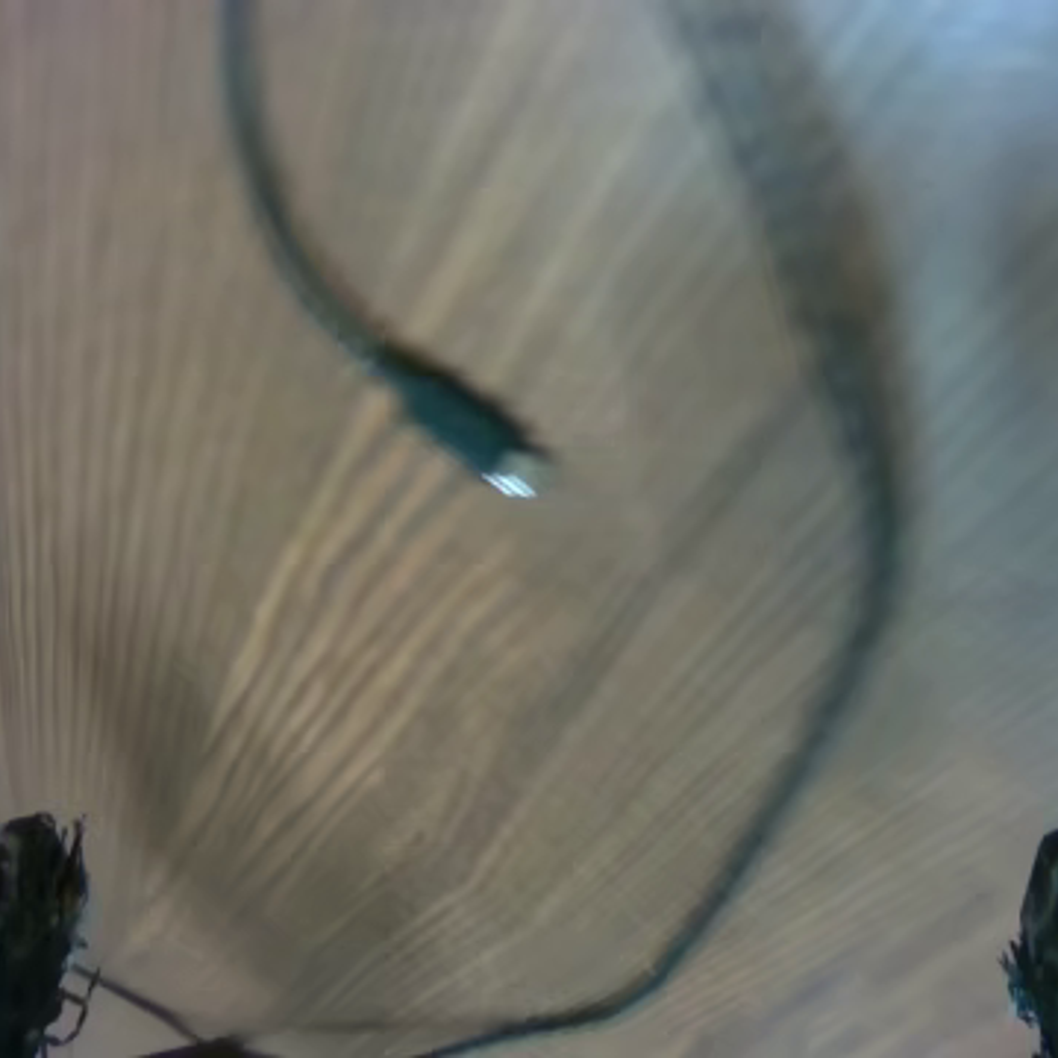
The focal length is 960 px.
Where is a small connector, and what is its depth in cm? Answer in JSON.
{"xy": [451, 412], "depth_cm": 19.2}
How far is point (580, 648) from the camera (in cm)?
20.6
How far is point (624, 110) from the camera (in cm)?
14.8
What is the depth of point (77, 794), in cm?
39.1
